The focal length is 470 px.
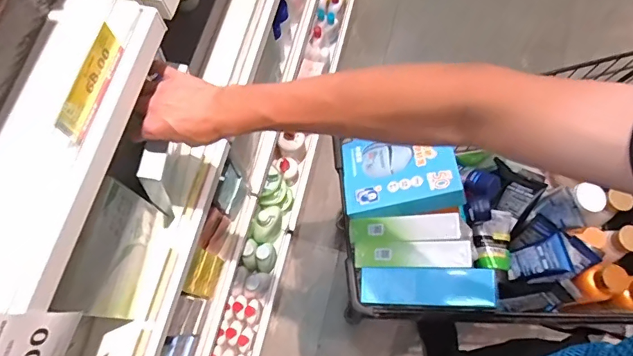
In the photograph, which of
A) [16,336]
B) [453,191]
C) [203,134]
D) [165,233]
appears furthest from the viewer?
[453,191]

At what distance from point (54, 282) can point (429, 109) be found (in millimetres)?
326

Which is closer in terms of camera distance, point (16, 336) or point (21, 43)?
point (16, 336)

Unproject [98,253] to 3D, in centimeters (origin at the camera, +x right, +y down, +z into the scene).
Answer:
(-24.0, 8.3, 51.2)

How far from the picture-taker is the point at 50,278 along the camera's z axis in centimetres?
37.0

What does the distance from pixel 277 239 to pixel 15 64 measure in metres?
0.935

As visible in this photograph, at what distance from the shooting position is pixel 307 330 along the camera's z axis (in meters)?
1.378

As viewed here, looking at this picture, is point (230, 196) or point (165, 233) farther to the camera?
point (230, 196)

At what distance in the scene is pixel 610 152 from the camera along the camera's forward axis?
25.8 cm

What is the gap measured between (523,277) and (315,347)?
73.2cm

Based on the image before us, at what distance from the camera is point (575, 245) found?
31.39 inches

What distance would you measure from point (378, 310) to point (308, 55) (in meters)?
0.894

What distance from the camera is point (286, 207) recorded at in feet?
4.388

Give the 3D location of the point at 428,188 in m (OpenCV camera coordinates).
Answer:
(0.175, 0.016, 0.730)

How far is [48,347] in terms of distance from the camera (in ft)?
1.222

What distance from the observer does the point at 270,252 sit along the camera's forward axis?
1196 mm

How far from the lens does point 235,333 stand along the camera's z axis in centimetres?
113.2

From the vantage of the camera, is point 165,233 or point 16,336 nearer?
point 16,336

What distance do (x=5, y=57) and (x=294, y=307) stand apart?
1.135m

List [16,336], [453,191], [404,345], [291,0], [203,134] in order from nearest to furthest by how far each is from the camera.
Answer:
[16,336]
[203,134]
[453,191]
[291,0]
[404,345]

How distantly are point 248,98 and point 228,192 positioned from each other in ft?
1.585

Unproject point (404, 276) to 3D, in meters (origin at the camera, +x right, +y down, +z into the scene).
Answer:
(0.129, 0.143, 0.679)

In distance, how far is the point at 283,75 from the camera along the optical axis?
107.5 cm
